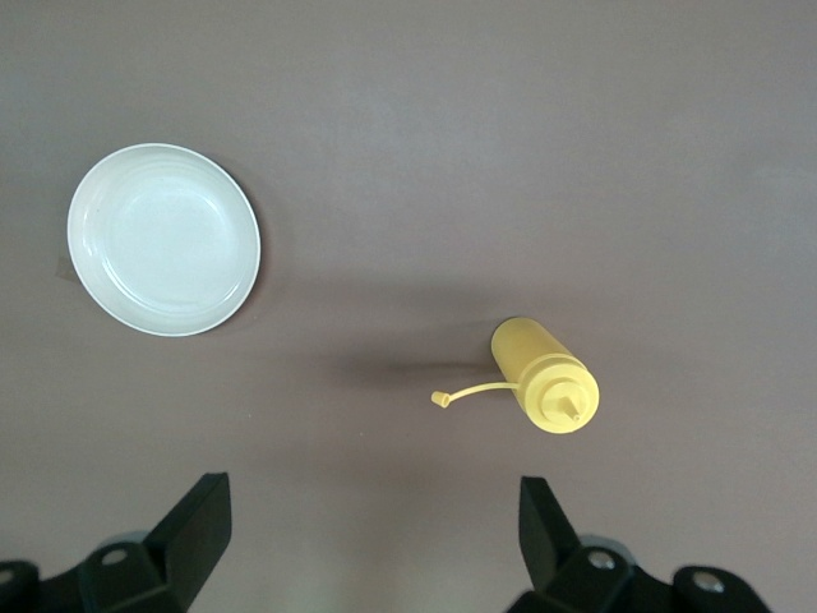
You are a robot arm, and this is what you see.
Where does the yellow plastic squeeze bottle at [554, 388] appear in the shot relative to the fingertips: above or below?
above
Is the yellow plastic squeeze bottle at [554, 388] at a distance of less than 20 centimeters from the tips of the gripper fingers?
no
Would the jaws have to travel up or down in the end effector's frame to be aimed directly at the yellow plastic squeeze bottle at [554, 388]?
down
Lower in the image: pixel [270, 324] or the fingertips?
the fingertips
